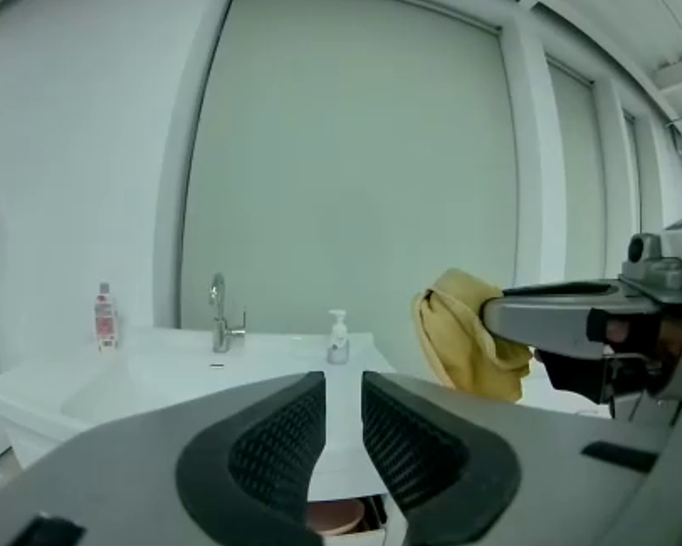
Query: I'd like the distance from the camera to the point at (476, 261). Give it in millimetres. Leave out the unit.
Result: 1099
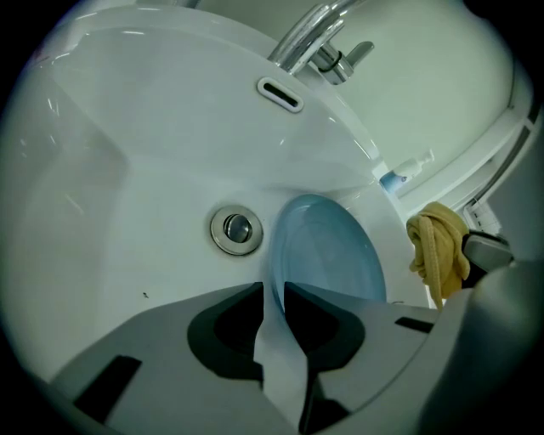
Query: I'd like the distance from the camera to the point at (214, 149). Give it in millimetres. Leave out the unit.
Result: 126
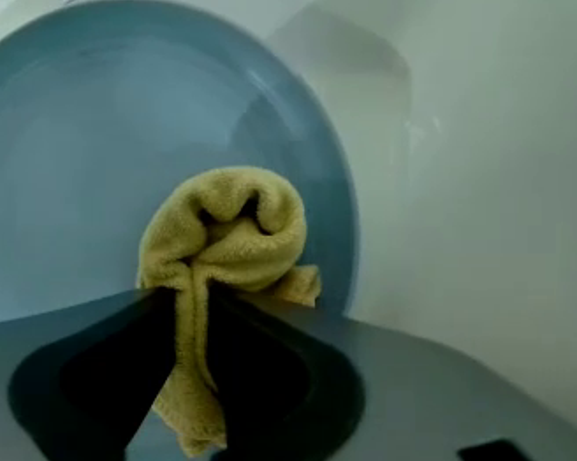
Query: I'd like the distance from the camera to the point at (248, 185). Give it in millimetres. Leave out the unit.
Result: 97
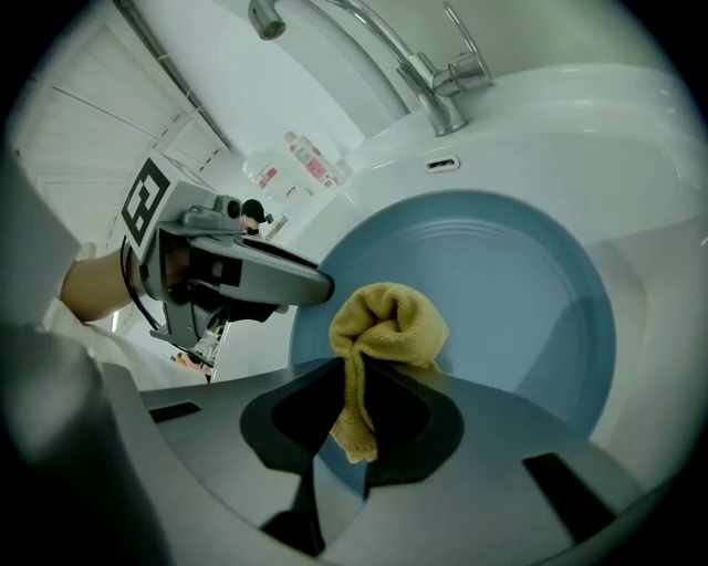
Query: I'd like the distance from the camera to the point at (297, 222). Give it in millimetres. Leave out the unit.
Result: 492
